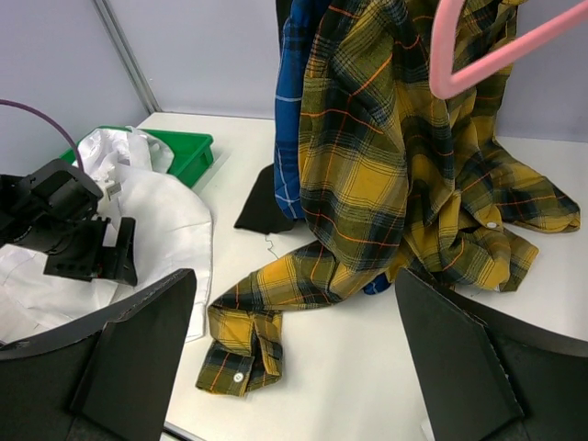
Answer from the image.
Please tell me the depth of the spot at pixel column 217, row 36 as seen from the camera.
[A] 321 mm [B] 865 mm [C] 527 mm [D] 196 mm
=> B
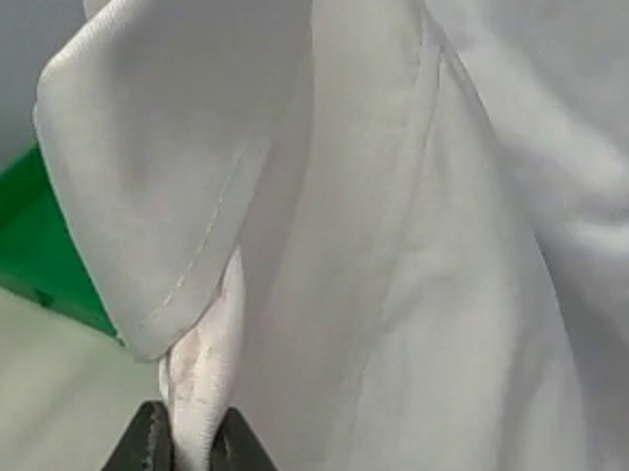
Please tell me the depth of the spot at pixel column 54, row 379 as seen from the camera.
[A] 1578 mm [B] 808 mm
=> B
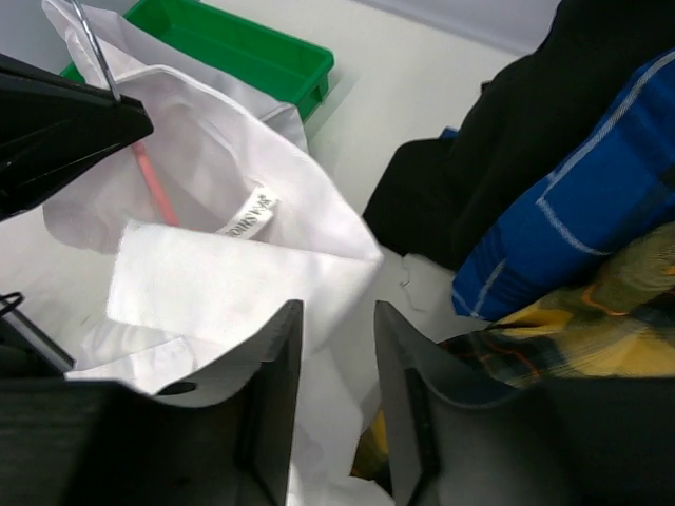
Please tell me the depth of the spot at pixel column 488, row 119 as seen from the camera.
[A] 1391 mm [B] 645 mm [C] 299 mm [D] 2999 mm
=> C
